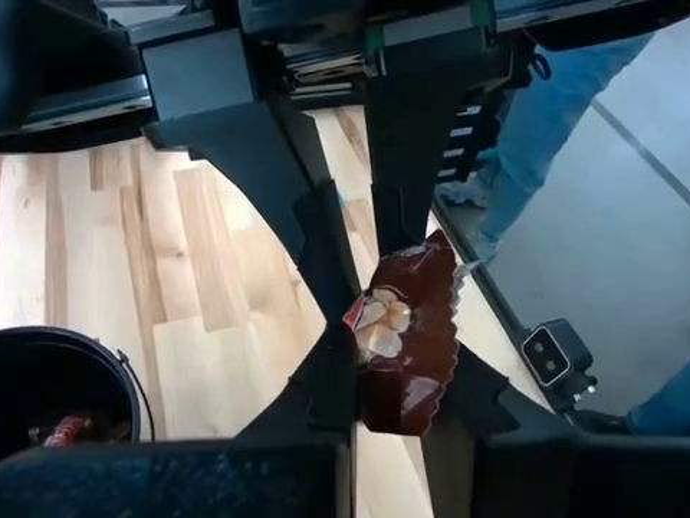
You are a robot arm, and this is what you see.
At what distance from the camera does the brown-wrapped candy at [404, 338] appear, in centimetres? 8.6 centimetres
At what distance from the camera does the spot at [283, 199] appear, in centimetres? 10.7 centimetres
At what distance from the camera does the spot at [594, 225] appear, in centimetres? 184.9 centimetres
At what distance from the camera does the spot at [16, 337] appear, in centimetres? 27.7 centimetres
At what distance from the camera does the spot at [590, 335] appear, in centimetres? 151.8 centimetres
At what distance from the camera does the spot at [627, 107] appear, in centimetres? 242.7 centimetres
